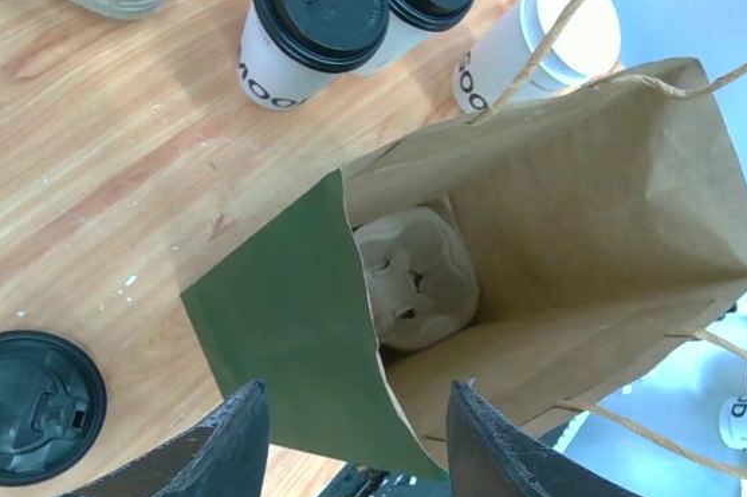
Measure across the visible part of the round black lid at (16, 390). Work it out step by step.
Physical size ≈ 9.1 cm
Edges: (16, 331), (16, 485)
Size in pixels = 485 − 331 = 154 px
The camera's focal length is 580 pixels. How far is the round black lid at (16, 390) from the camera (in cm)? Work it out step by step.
Depth = focal length × physical size / size in pixels = 580 × 9.1 / 154 = 34.3 cm
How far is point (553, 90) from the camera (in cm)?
47.6
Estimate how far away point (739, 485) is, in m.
0.701
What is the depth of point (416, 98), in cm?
52.4
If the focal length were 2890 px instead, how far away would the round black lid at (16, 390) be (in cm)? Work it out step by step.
Depth = focal length × physical size / size in pixels = 2890 × 9.1 / 154 = 170.8 cm
